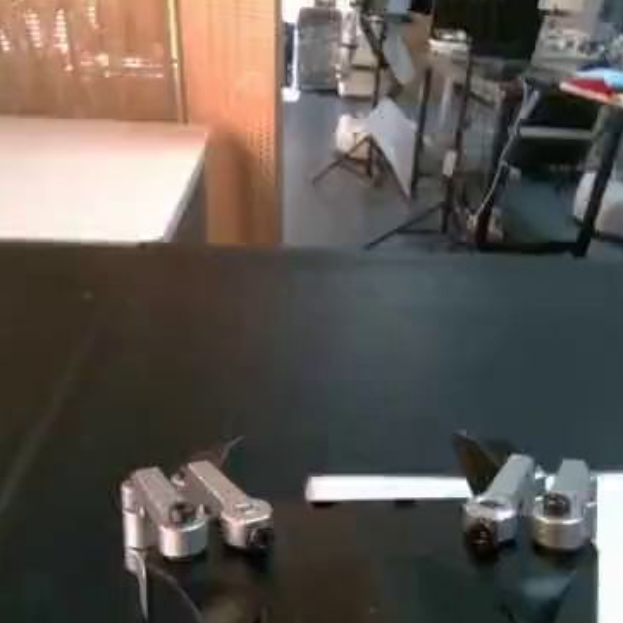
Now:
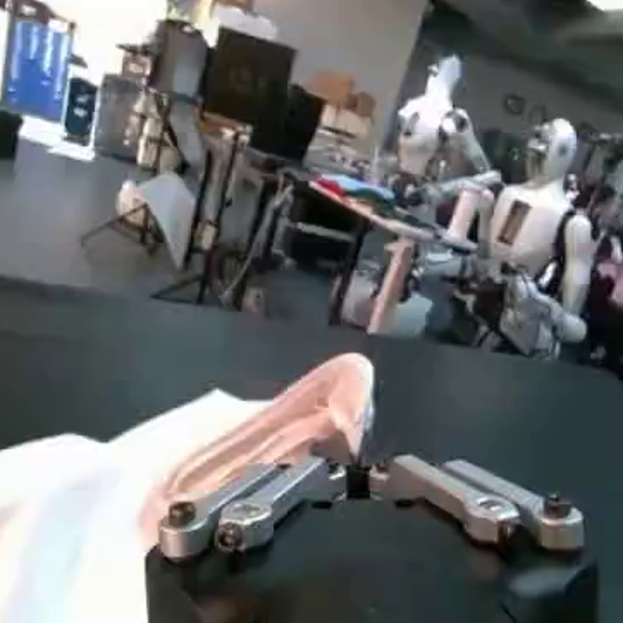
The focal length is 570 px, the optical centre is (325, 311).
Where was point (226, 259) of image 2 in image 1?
[469, 182]
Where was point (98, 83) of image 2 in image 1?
[295, 20]
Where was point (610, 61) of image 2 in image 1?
out of view
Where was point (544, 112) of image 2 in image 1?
out of view
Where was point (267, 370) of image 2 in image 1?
out of view
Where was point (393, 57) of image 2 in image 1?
out of view
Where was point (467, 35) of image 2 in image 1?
out of view
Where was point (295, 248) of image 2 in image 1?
[520, 156]
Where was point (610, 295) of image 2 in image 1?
out of view
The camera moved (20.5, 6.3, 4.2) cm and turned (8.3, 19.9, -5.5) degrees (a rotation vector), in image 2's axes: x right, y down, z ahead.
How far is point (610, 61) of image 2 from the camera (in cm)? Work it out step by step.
In image 1: out of view, so can't triangulate
Depth ≈ 547.3 cm
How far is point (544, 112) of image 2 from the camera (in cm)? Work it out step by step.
In image 1: out of view, so can't triangulate
Depth ≈ 564.5 cm
